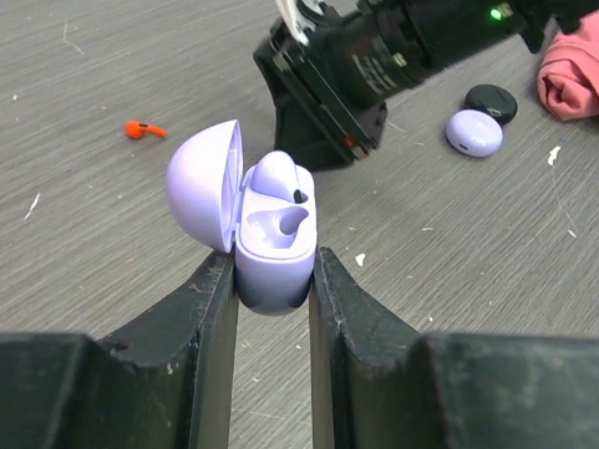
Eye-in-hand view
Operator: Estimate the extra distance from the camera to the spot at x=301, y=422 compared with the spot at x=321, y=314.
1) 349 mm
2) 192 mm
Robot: 2) 192 mm
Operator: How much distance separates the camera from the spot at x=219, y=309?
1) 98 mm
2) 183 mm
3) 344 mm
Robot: 1) 98 mm
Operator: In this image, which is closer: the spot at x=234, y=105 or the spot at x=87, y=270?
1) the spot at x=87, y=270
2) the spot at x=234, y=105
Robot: 1) the spot at x=87, y=270
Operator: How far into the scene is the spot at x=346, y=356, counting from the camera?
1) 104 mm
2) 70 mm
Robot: 2) 70 mm
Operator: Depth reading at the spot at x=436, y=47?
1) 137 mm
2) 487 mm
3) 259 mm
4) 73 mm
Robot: 3) 259 mm
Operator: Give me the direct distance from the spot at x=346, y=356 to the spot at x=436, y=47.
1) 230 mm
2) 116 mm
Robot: 1) 230 mm
